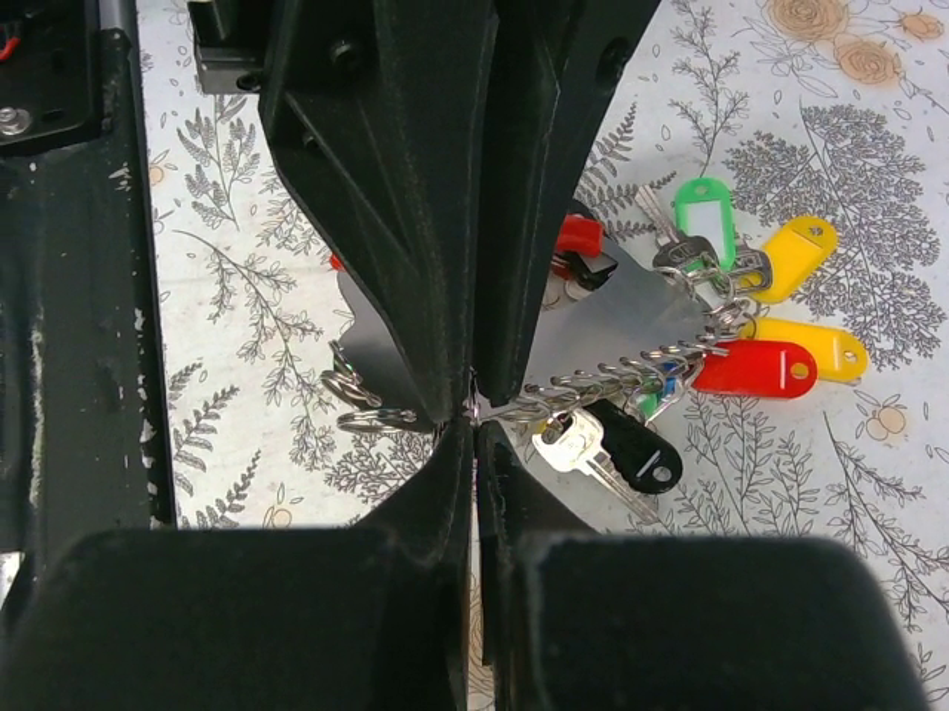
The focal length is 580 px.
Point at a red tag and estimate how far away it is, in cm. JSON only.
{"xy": [759, 369], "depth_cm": 21.2}
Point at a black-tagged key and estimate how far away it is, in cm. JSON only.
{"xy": [644, 458], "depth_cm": 20.2}
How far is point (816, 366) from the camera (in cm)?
21.1
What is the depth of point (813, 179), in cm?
25.5
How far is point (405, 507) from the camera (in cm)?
8.9
